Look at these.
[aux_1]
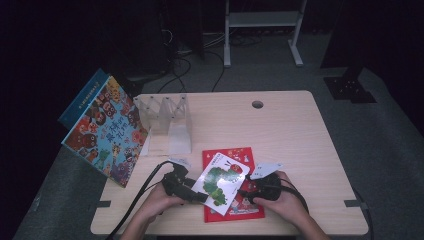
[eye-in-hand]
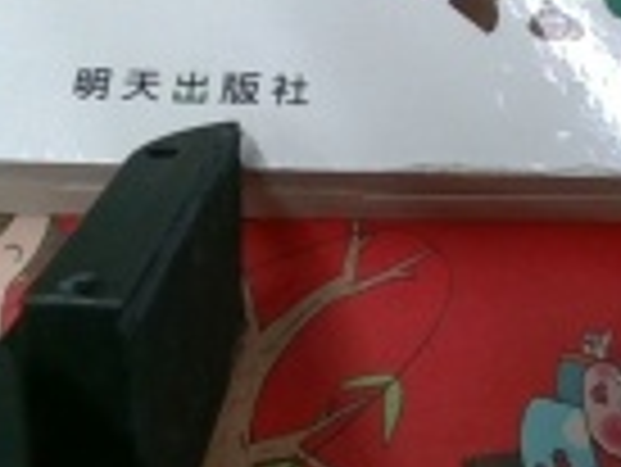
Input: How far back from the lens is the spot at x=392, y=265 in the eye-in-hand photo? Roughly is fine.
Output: Approximately 112mm
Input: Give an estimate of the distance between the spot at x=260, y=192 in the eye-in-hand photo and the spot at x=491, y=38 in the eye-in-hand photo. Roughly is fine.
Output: Approximately 27mm
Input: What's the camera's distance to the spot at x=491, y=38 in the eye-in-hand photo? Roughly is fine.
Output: Approximately 95mm
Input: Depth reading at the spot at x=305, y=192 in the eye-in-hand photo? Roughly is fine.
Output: Approximately 96mm
